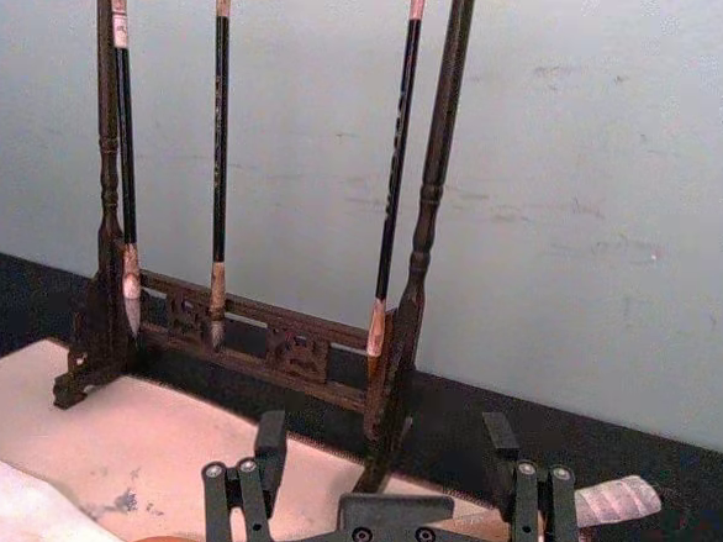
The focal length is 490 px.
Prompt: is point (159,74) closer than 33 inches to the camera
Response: Yes.

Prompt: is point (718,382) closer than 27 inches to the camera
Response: Yes.

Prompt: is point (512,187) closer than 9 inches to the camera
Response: No.

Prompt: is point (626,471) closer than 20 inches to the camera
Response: Yes.

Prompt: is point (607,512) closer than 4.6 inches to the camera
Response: No.

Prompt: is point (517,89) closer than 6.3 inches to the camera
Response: No.

